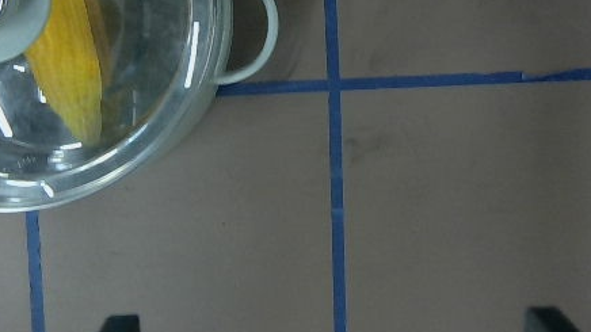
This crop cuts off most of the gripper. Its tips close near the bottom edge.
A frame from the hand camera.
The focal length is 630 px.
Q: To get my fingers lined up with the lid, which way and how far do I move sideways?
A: 141 millimeters left
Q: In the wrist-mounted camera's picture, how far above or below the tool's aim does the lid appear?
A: 89 millimeters up
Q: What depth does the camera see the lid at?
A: Approx. 323 millimeters
